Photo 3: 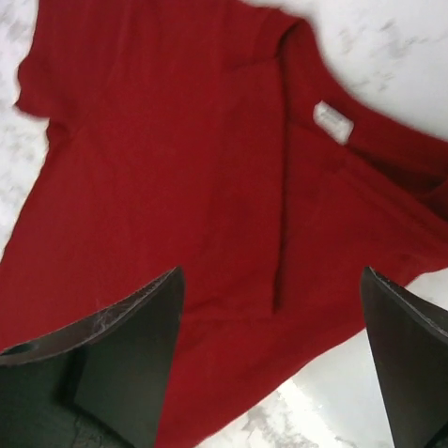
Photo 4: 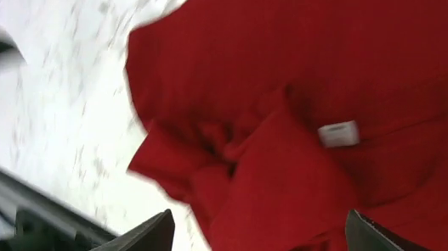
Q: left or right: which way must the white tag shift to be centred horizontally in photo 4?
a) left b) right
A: a) left
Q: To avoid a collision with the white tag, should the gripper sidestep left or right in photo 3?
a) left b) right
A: a) left
